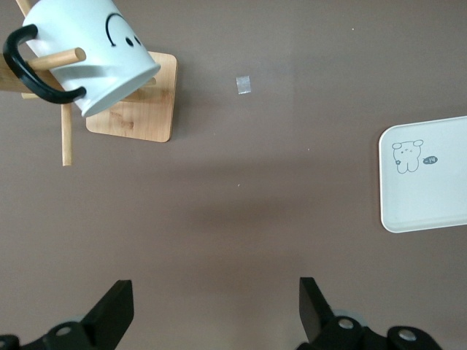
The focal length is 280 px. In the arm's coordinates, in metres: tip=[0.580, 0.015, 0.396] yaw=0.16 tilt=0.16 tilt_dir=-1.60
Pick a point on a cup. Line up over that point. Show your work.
Cup: pixel (119, 65)
Where the gripper would land: (236, 160)
Gap right in the image ≈ -0.094 m
Gap up in the image ≈ 0.139 m
Image right, in the arm's axes = (cos(yaw), sin(yaw)) = (cos(0.16), sin(0.16)) = (0.987, 0.159)
Image up, in the arm's axes = (-sin(yaw), cos(yaw)) = (-0.159, 0.987)
Move = gap right × image right + gap up × image up = -0.094 × (0.987, 0.159) + 0.139 × (-0.159, 0.987) = (-0.115, 0.122) m
New position = tip + move = (0.580, 0.015) + (-0.115, 0.122) = (0.465, 0.137) m
Length of the move = √((-0.115)² + 0.122²) = 0.168 m
Already lined up (within 0.02 m)? 0.168 ≥ 0.02, so no
